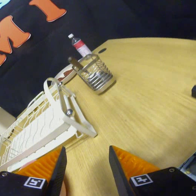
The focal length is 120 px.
Operator: Guess how far the wooden table at 153,108 is from the lens. In inches, please.
Robot: About 7.5 inches from the camera.
Operator: Roughly how much farther back than the white dish rack at 40,131 is the small bottle at 79,45 in inches?
Robot: About 9.2 inches.
Operator: does the white box at 0,121 sit further than 10 inches away from the lens
(yes/no)
Robot: Yes.
Operator: Depth to point 137,151, please. In inches, please.
Robot: Close to 5.8 inches.
Operator: What depth does the camera see point 110,19 at in inches?
Robot: I'd say 27.4 inches.
Operator: how far away is point 127,185 from the camera in this shot
In inches, please.
Robot: That's 2.6 inches.
